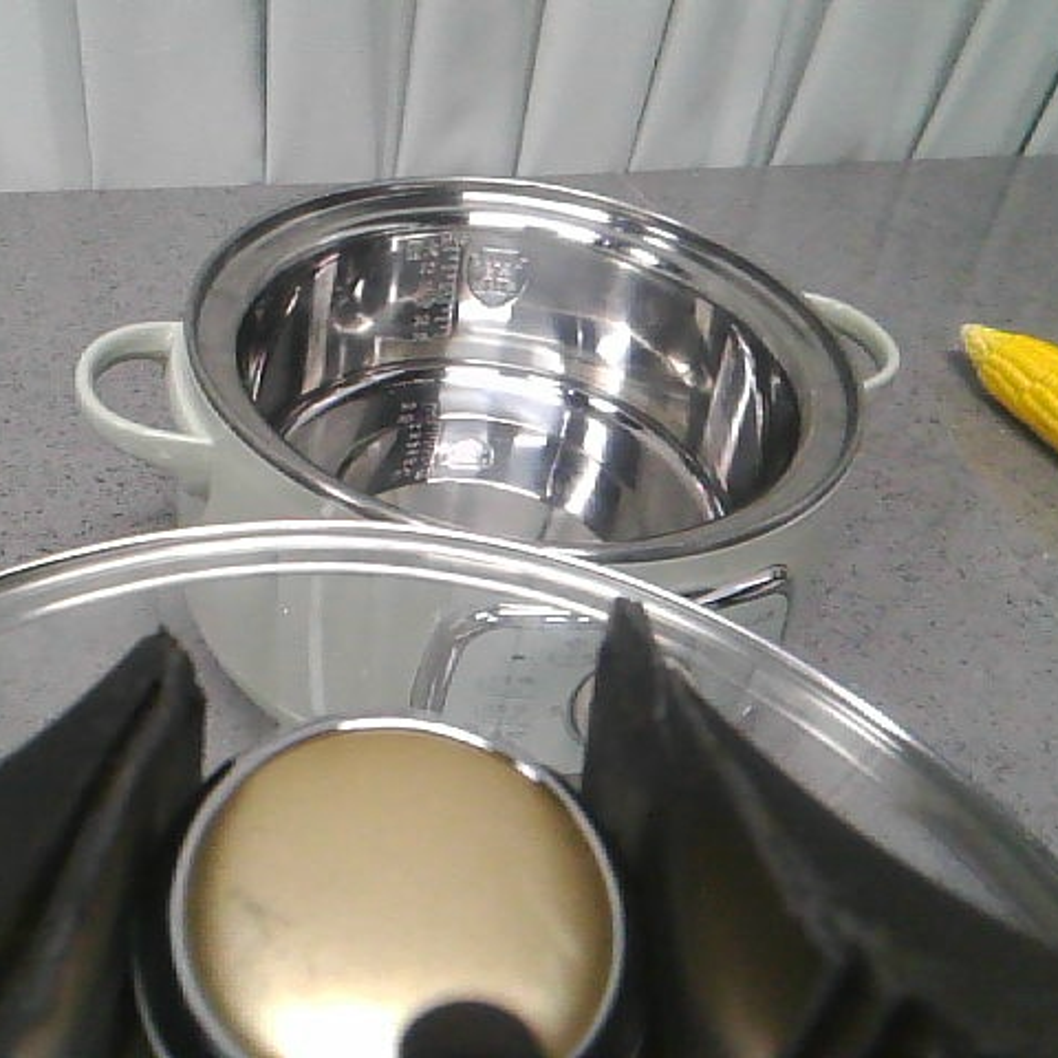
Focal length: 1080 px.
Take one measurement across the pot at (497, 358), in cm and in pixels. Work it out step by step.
True span ~ 22.1 cm
Edges: (188, 315), (854, 449)
Span in pixels = sqrt((854 - 188)**2 + (449 - 315)**2) = 679 px
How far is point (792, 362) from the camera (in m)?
0.395
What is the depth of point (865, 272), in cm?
74.6
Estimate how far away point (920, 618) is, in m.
0.487
